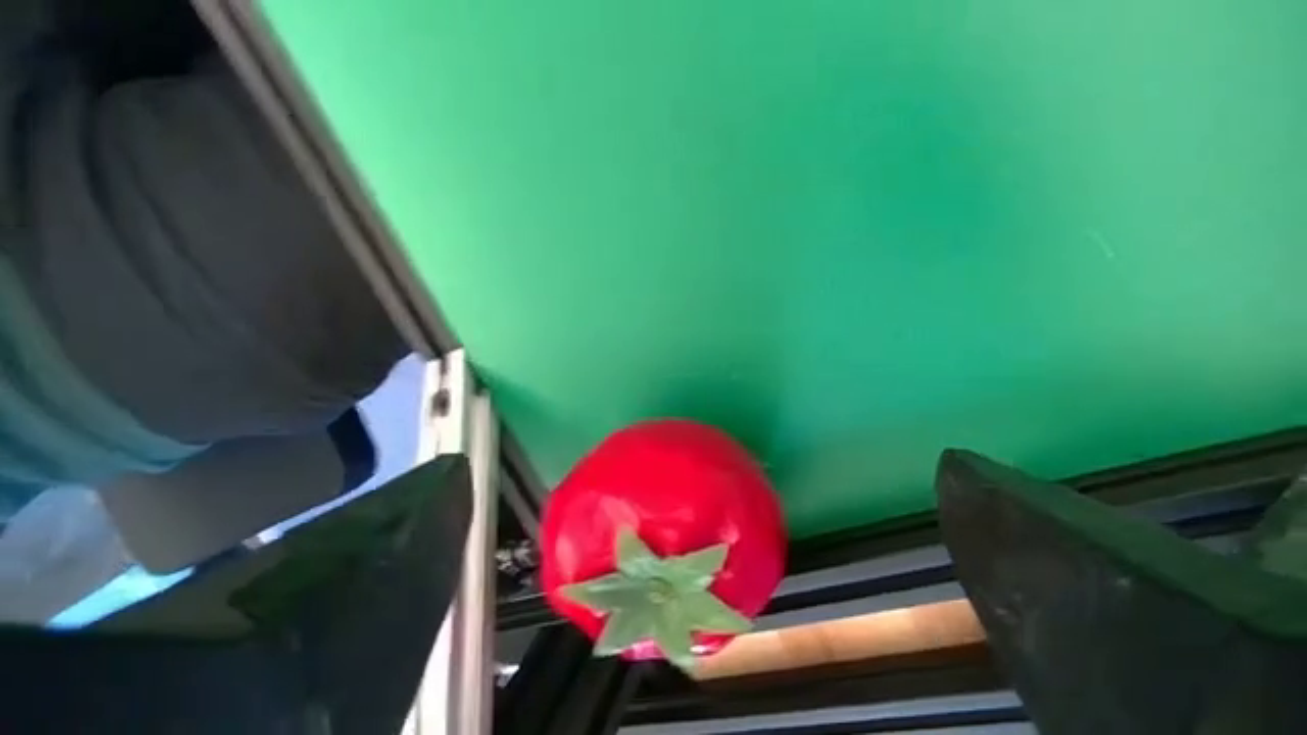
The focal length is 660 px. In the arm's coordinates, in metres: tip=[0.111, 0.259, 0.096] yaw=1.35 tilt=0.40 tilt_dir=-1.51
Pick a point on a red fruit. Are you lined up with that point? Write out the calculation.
Red fruit: at (664, 527)
Spot straight below the gripper: (815, 293)
Error right in the picture ≈ -0.023 m
Error up in the picture ≈ -0.047 m
Picture right, in the arm's axes = (cos(yaw), sin(yaw)) = (cos(1.35), sin(1.35)) = (0.219, 0.976)
Picture up, in the arm's axes = (-sin(yaw), cos(yaw)) = (-0.976, 0.219)
Move = error right × picture right + error up × picture up = -0.023 × (0.219, 0.976) + (-0.047) × (-0.976, 0.219) = (0.041, -0.033) m
Target = tip + move = (0.111, 0.259) + (0.041, -0.033) = (0.152, 0.226) m
Distance to move = √(0.041² + (-0.033)²) = 0.053 m
Lined up (within 0.02 m)? 0.053 ≥ 0.02, so no
